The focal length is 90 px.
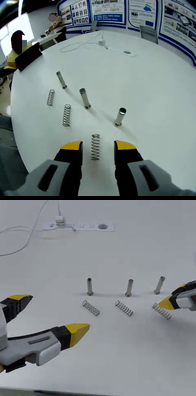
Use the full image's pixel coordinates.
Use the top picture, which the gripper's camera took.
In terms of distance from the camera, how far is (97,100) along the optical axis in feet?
0.702

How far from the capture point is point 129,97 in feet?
0.698

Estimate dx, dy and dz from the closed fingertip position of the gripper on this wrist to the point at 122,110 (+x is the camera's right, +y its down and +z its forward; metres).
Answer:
(0.034, -0.046, 0.007)

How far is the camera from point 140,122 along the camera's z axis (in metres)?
0.170

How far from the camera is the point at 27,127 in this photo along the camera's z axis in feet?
0.568

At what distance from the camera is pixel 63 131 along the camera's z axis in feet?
0.554

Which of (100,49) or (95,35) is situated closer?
(100,49)

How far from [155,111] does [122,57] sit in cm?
27.8

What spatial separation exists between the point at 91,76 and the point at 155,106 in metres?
0.213

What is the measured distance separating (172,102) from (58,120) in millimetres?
327

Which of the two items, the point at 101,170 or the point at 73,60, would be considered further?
the point at 73,60

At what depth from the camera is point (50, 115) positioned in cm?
19.5

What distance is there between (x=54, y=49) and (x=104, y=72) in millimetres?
544

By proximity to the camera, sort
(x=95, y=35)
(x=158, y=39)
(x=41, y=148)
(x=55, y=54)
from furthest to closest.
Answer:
(x=158, y=39)
(x=95, y=35)
(x=55, y=54)
(x=41, y=148)

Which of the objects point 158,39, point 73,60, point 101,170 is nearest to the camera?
point 101,170

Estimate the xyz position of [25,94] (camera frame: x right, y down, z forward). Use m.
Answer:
(-0.293, -0.016, 0.254)

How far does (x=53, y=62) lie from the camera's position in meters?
0.374

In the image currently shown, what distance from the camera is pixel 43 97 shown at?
235 millimetres

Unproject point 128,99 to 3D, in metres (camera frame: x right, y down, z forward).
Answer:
(0.079, 0.003, 0.210)

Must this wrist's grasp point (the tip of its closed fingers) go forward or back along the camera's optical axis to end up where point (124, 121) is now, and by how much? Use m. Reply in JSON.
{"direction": "forward", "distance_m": 0.052}

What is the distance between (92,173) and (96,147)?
0.057 m

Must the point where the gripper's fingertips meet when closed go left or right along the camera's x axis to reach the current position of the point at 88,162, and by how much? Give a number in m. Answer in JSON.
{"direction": "left", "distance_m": 0.023}

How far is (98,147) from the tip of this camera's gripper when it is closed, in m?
0.037

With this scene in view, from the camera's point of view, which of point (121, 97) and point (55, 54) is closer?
point (121, 97)

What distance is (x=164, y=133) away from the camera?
14.5 centimetres

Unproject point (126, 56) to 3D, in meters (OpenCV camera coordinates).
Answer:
(0.134, -0.200, 0.359)

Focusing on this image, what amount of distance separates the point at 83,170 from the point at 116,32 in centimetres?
115.1
